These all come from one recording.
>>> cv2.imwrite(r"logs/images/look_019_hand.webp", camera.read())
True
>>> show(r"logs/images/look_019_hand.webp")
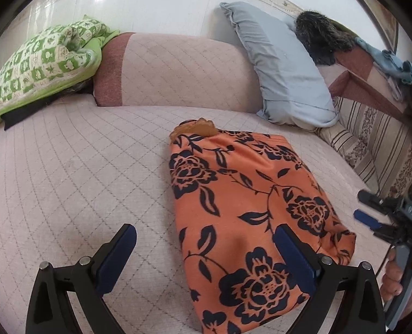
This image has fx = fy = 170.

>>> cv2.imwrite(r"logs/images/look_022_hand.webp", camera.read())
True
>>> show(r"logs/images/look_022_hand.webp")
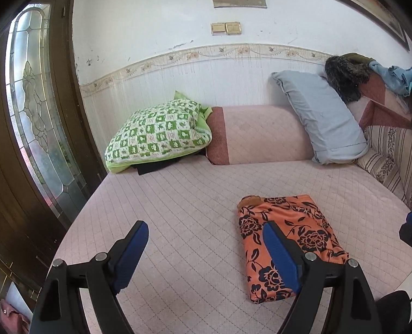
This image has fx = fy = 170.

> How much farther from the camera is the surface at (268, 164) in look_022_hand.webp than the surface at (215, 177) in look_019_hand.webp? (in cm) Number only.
49.9
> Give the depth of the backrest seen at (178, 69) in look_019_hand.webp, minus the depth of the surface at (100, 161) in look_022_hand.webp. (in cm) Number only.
-68.6
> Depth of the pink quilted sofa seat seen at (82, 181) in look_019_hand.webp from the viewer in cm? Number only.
18.4
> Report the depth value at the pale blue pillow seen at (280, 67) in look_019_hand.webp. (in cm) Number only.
35.1
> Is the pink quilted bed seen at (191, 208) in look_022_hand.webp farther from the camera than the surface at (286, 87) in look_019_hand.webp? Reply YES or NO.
YES
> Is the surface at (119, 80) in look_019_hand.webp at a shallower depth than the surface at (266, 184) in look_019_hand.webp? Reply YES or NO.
NO
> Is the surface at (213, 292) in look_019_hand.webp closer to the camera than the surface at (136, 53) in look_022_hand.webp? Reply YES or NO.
YES
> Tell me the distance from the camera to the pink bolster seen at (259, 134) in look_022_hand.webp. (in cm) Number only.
69.1
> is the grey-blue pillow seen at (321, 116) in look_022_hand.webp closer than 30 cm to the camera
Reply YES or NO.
NO
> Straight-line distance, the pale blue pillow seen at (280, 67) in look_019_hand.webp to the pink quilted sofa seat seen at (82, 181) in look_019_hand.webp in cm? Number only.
49.4
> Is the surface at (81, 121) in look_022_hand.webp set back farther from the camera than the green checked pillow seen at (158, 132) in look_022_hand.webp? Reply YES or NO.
YES
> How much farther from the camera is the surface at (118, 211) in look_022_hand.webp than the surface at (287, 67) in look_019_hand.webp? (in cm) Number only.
15.2
